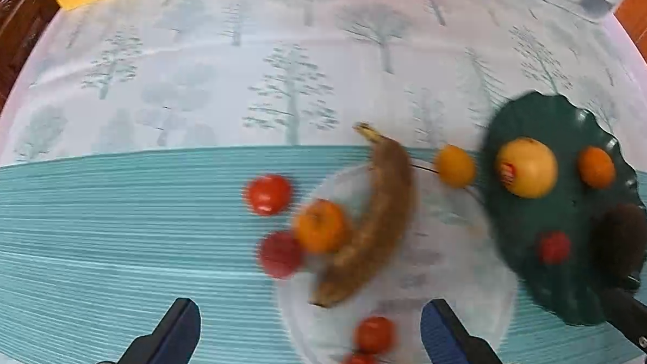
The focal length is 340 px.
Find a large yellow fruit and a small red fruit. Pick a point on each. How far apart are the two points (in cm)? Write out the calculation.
Large yellow fruit: at (527, 167), depth: about 22.9 cm
Small red fruit: at (279, 251), depth: about 23.7 cm
Offset in the image plane: about 20.9 cm
Depth offset = 23.7 - 22.9 = 0.8 cm
Straight-line distance = sqrt(offset in the image plane^2 + depth offset^2) = sqrt(20.9^2 + 0.8^2) = 20.9 cm
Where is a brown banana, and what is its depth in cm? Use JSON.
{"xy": [382, 226], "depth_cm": 23.4}
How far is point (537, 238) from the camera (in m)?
0.251
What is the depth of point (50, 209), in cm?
28.3
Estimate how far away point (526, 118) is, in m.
0.277
